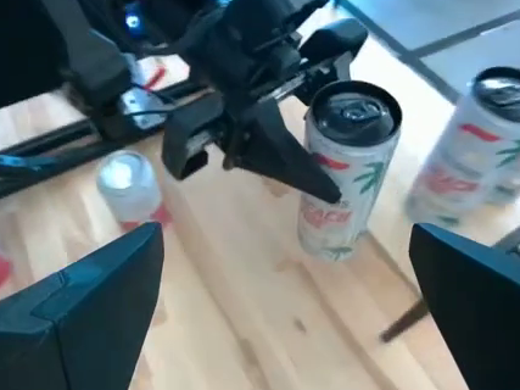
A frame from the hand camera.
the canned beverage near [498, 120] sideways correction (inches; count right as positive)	+6.1
